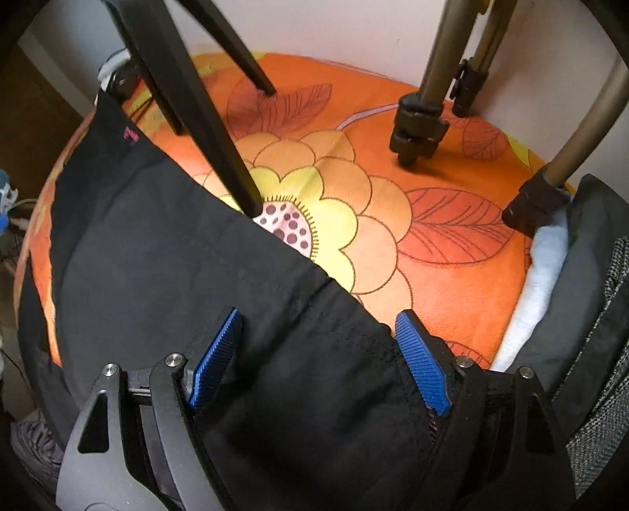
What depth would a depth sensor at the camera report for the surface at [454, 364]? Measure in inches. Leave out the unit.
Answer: 2.7
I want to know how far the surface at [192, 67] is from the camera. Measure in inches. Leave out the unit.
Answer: 2.8
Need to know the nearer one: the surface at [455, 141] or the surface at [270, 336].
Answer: surface at [270, 336]
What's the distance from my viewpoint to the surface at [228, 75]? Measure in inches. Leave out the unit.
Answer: 6.9
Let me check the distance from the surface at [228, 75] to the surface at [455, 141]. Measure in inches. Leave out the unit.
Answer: 8.0
